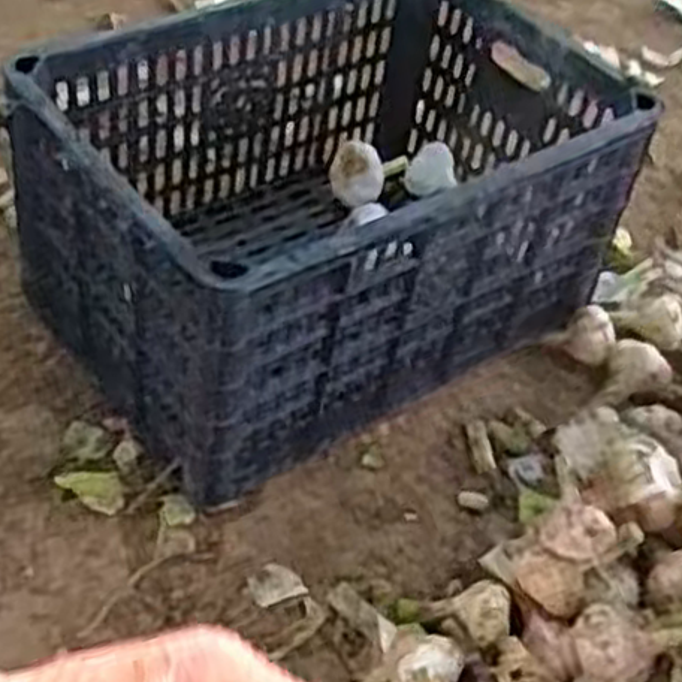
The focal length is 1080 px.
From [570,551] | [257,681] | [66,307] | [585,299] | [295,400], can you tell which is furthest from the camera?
[585,299]

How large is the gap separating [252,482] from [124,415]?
12.0cm

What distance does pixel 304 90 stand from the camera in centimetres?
101.9

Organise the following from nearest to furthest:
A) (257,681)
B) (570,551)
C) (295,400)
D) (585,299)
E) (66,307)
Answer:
(257,681) < (570,551) < (295,400) < (66,307) < (585,299)

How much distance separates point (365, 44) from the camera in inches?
40.52

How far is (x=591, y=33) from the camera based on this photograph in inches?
56.56

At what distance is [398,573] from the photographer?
2.638ft

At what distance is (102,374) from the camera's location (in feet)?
2.901

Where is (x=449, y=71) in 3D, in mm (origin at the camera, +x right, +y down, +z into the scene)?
(104, -259, 1043)

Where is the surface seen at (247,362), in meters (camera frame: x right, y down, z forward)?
(-0.063, 0.015, 0.723)

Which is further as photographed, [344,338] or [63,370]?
[63,370]

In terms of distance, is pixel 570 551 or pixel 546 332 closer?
pixel 570 551

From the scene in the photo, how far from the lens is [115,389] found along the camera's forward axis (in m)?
0.871

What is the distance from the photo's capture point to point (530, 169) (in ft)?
2.614

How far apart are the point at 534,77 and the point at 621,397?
0.294m

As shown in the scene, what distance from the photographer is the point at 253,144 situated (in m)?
1.016

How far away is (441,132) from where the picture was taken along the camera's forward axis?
3.502 feet

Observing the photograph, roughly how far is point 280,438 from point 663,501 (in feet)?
0.932

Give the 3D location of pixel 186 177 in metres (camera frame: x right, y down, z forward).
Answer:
(-0.142, -0.150, 0.984)

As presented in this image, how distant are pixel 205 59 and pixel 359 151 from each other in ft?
0.577

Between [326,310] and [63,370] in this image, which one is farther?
[63,370]

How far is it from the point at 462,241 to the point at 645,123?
187mm

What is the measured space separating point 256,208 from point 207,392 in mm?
361
